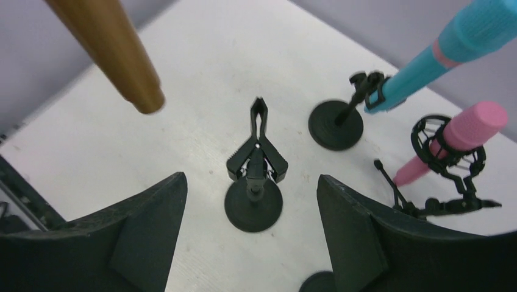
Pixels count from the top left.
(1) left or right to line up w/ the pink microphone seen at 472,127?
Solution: For the pink microphone seen at 472,127, it's right.
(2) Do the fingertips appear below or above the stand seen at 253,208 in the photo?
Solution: The fingertips appear above the stand seen at 253,208 in the photo.
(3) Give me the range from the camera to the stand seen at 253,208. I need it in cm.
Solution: I'd estimate 49.0 centimetres.
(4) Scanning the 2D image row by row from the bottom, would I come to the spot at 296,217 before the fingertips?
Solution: Yes.
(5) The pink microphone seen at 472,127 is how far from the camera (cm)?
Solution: Looks like 30.8 centimetres.
